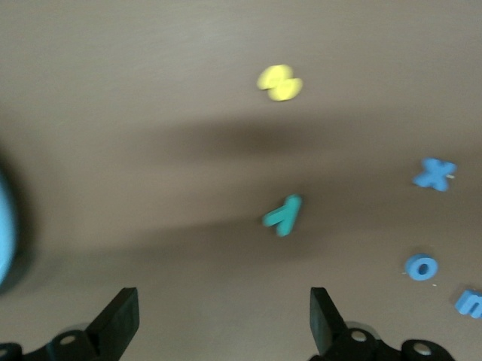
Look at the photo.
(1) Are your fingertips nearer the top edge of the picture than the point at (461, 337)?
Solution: yes
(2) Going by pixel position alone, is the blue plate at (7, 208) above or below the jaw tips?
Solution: above
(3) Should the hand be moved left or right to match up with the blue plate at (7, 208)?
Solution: left
